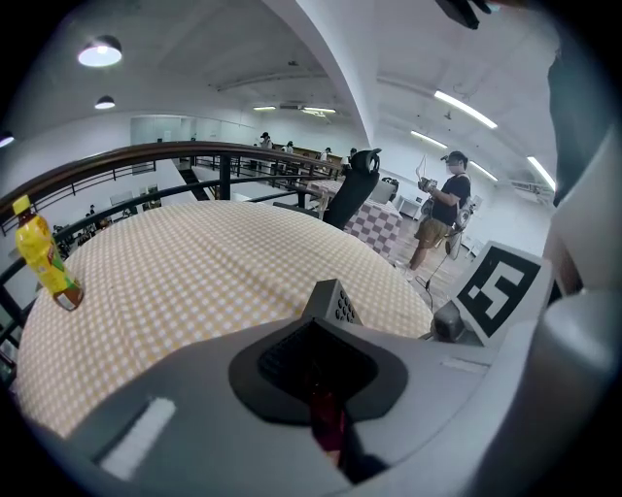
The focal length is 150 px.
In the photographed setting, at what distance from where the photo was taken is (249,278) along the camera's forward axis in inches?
11.53

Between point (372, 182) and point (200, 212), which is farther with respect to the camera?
point (372, 182)

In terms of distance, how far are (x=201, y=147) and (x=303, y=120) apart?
23.584 ft

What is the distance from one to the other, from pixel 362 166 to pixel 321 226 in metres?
0.553

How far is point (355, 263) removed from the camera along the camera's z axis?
1.453 feet

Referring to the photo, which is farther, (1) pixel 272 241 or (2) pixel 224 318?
(1) pixel 272 241

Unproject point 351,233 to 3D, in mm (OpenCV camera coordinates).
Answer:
(445, -151, 1620)

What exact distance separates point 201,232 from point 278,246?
0.234 meters

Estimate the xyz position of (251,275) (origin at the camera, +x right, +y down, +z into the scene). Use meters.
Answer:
(-0.131, 0.062, 0.302)

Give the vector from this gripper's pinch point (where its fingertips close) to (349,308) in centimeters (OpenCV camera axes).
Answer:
(3.2, 1.3, 3.9)

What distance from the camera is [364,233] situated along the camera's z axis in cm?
156.3

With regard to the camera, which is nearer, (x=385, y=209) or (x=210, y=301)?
(x=210, y=301)

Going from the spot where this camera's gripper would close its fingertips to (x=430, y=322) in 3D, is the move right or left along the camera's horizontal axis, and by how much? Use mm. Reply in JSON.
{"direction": "right", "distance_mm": 307}

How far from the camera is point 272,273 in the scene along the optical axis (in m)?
0.325

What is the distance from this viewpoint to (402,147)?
197.91 inches

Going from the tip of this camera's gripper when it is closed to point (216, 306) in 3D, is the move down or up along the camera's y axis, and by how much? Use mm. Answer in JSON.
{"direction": "down", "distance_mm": 51}

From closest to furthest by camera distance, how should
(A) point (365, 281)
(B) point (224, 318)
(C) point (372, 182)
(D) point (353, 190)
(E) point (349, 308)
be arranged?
(E) point (349, 308), (B) point (224, 318), (A) point (365, 281), (C) point (372, 182), (D) point (353, 190)

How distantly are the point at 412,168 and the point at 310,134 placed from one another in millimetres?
4811

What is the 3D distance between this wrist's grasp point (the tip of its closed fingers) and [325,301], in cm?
2.8

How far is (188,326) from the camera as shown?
0.572ft

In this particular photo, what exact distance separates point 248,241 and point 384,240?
1.456 meters

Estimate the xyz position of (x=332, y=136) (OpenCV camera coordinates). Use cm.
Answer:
(92.7, -488.1, 555.6)

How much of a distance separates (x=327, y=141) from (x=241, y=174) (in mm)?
4039

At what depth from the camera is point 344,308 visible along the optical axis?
0.147 metres

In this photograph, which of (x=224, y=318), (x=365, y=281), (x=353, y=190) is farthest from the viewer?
(x=353, y=190)

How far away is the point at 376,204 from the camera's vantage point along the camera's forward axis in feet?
5.029

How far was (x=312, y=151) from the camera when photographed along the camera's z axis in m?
6.089
